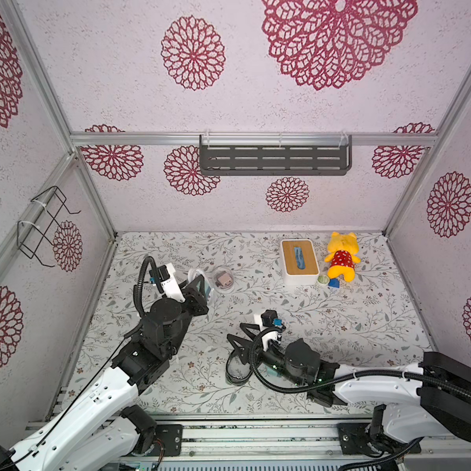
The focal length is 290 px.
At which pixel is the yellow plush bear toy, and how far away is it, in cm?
(343, 248), 109.0 cm
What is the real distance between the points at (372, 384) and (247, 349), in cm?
26.3
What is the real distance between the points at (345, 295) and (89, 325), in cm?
88.8
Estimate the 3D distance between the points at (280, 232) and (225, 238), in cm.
24.5
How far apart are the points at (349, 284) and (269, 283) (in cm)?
29.3
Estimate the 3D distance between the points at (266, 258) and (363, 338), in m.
0.444
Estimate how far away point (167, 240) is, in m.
1.220
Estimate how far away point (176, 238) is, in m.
1.228
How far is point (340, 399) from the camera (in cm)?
59.9
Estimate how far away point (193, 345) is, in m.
0.931
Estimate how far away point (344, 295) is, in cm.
104.2
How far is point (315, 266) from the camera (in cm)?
106.0
